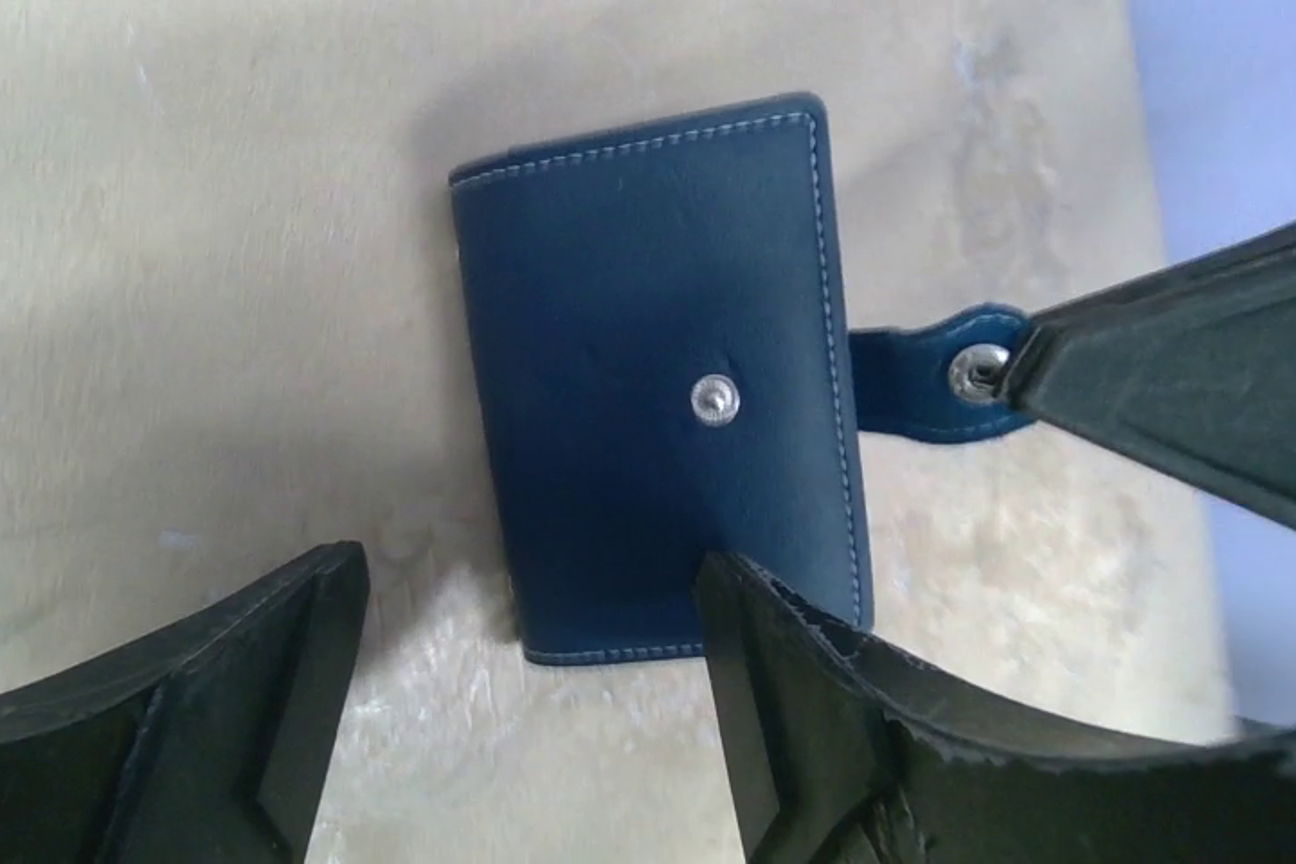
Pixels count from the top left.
Estimate how far from the lens the card holder at (x=650, y=242) is. Roughly is fine.
6 in.
Tell me how long the card holder at (x=650, y=242) is, end to end. Roughly is fine.
4 in.
To grasp the card holder at (x=650, y=242), what opening width is needed? Roughly is fine.
3 in.
